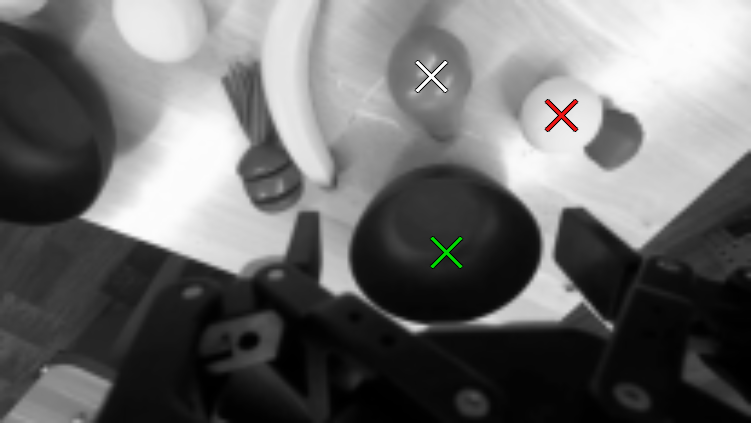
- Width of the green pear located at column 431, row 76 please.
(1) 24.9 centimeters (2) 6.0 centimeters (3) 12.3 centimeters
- 2
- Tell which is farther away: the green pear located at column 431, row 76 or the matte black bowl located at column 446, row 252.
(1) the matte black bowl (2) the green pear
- 1
